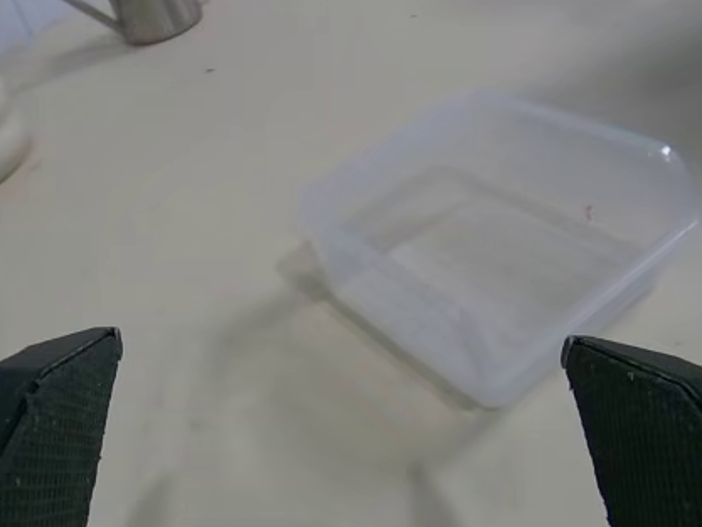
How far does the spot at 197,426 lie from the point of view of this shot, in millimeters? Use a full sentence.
From the lens, the spot at 197,426 is about 236 mm away.
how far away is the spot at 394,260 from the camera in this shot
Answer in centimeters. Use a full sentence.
From the viewpoint of this photo, the spot at 394,260 is 28.1 cm away.
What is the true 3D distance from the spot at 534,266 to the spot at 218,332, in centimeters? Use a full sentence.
The spot at 218,332 lies at a distance from the spot at 534,266 of about 12.8 cm.
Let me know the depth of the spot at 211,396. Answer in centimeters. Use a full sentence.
The depth of the spot at 211,396 is 24.7 cm.
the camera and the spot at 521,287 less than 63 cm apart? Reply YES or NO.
YES
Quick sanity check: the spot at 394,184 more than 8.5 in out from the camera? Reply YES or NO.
YES
